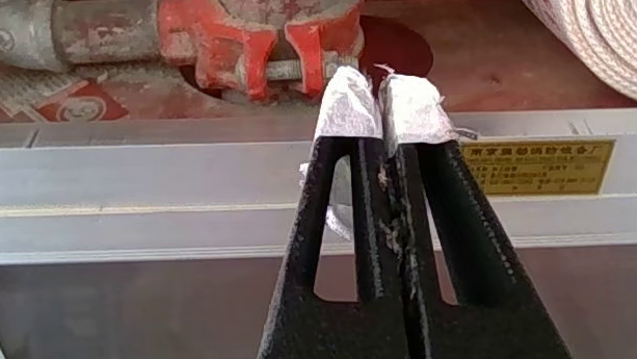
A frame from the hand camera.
<question>Give me the range from the camera to the small brass nameplate seen at (537,165). (Unit: centimeters) Tell me briefly.</question>
<answer>30.8 cm from the camera.</answer>
<question>Tell me the distance from the camera to the surface at (148,214). (Unit: centimeters) Tell me briefly.</question>
<answer>It's roughly 32.1 cm from the lens.</answer>
<question>Which has the lower depth value, the surface at (187,322) or the surface at (486,112)? Tell me briefly.</question>
<answer>The surface at (486,112) is nearer.</answer>
<question>What is the depth value of the surface at (420,51) in centimeters? Tell me briefly.</question>
<answer>Approximately 37.8 cm.</answer>
<question>Tell me the distance from the camera to the surface at (186,199). (Unit: centimeters) Tell me briefly.</question>
<answer>It's roughly 31.6 cm from the lens.</answer>
<question>distance the surface at (420,51) and the surface at (148,214)
(Unit: centimeters) Tell me briefly.</question>
<answer>Roughly 17.4 cm.</answer>
<question>Guess how far the surface at (276,155) is from the lens. (Unit: centimeters) Tell me briefly.</question>
<answer>The camera is 29.9 cm from the surface at (276,155).</answer>
